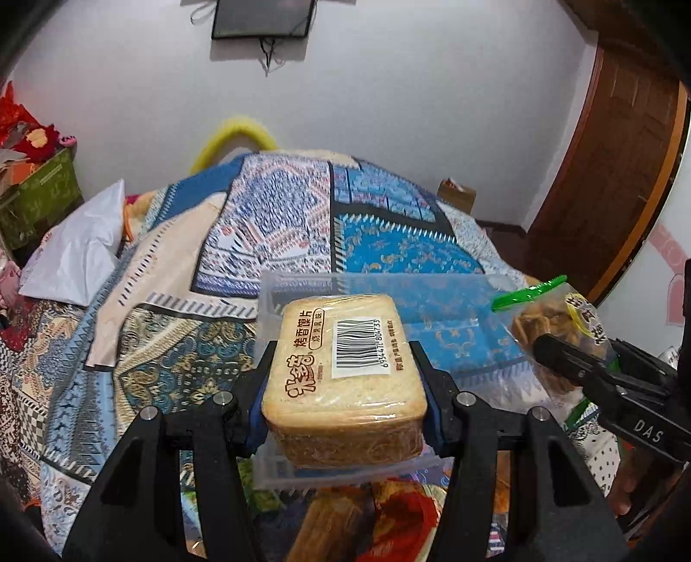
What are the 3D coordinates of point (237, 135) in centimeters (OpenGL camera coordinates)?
(-48.6, 64.3, -99.5)

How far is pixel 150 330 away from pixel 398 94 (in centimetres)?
130.7

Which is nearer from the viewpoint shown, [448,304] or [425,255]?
[448,304]

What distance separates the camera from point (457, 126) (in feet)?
3.89

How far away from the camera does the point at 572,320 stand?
117 millimetres

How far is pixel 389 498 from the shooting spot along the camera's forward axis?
0.457 feet

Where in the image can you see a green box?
[39, 199]

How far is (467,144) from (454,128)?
145 millimetres

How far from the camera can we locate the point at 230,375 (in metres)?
0.22

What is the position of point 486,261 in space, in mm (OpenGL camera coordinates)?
(235, 30, -399)

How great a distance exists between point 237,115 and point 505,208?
184.3 centimetres

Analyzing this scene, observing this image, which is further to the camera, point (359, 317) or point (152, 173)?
point (152, 173)

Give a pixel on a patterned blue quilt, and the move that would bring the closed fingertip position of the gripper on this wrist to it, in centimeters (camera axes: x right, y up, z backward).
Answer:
(302, 215), offset (-6.3, 12.6, -24.3)

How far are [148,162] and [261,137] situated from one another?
597 millimetres

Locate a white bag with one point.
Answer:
(82,255)

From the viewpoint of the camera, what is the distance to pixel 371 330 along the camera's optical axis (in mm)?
107

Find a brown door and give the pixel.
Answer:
[613, 172]

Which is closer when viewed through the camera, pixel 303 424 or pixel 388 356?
pixel 303 424

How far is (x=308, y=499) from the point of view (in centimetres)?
13.5

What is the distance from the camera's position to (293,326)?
11.1cm

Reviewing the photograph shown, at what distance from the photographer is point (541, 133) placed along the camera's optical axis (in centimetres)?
124.7
